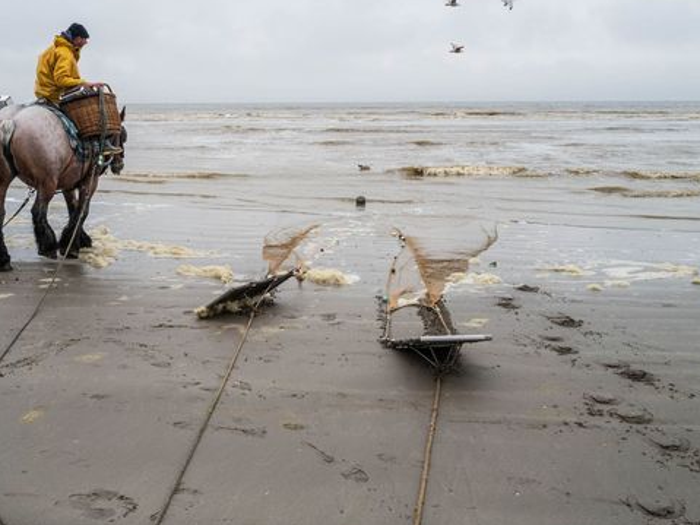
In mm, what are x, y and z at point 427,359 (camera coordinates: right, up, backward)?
(531, -666, -4231)

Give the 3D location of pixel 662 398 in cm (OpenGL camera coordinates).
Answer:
(195, -85, -389)

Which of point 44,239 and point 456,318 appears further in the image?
point 44,239

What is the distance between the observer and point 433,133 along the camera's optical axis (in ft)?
113

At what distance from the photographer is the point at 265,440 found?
328 cm

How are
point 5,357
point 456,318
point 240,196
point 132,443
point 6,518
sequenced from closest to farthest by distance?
point 6,518 < point 132,443 < point 5,357 < point 456,318 < point 240,196

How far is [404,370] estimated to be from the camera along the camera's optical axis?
420 centimetres

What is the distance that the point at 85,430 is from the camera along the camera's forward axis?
3.30 m

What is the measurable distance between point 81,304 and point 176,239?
2772mm

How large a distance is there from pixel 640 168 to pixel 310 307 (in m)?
15.2

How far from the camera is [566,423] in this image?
3566 mm

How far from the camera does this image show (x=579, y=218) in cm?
1021

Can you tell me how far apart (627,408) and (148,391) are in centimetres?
295

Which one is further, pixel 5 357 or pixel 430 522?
pixel 5 357

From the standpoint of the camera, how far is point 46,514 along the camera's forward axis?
2622 millimetres

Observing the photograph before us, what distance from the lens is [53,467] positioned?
295cm

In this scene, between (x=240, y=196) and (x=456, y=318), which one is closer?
(x=456, y=318)

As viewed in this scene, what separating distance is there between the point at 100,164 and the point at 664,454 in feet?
22.7

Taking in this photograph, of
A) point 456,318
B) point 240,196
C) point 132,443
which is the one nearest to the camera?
point 132,443

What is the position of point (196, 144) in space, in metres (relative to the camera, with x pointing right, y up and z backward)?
(-6.86, 5.27, -27.34)

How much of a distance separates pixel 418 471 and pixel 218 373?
1.65 meters

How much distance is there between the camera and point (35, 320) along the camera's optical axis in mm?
5067

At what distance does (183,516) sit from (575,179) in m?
14.6
